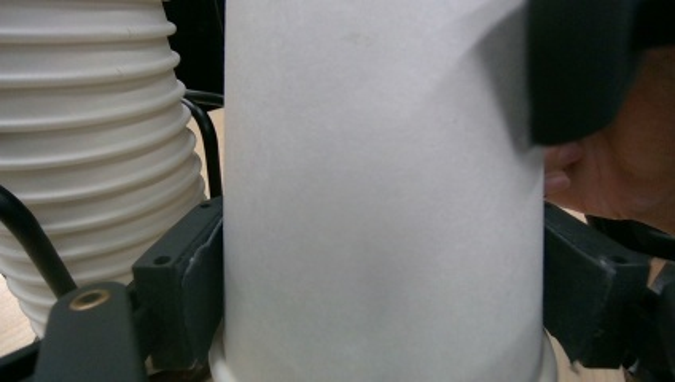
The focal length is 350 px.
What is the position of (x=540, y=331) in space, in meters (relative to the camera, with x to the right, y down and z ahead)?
(0.045, 0.031, 0.075)

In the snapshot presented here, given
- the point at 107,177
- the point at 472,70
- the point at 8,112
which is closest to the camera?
the point at 472,70

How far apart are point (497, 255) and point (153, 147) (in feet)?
0.411

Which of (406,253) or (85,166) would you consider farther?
(85,166)

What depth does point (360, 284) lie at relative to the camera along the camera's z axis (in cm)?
6.2

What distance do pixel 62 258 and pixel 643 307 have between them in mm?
169

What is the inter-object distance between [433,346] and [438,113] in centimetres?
4.2

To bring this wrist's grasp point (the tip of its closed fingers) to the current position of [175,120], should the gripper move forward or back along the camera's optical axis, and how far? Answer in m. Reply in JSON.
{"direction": "forward", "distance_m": 0.030}

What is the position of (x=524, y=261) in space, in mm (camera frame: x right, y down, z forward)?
(37, 14, 68)

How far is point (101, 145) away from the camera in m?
0.116

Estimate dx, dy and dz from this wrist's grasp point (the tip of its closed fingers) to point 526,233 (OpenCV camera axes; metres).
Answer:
(0.027, 0.001, -0.046)

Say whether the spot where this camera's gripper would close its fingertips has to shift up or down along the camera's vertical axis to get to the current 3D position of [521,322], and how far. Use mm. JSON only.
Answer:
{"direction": "down", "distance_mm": 19}

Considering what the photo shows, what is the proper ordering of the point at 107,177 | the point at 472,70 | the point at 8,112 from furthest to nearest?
1. the point at 107,177
2. the point at 8,112
3. the point at 472,70

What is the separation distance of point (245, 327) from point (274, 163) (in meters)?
0.036

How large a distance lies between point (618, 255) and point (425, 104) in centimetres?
4.9

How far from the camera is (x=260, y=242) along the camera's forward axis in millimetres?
67

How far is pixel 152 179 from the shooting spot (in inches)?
5.24

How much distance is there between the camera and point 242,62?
6.4cm

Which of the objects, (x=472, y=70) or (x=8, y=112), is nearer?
(x=472, y=70)

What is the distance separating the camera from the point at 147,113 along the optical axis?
0.415ft

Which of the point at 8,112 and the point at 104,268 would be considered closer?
the point at 8,112

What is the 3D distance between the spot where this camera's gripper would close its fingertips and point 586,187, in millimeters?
114

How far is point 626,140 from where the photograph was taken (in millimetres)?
135

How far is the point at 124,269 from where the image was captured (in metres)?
0.138

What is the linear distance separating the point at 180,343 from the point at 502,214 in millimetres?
67

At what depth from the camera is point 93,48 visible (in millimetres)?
106

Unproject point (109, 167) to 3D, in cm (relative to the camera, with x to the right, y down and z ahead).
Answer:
(-8.1, -0.8, 12.1)
